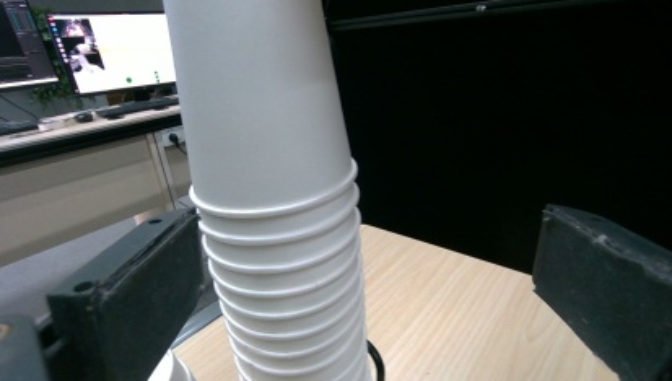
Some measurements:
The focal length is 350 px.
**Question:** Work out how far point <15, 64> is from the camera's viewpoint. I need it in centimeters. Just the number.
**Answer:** 148.6

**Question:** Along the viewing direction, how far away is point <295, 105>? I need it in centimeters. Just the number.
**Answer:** 14.7

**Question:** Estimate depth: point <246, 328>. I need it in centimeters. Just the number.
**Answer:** 18.7

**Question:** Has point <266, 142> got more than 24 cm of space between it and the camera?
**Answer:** no

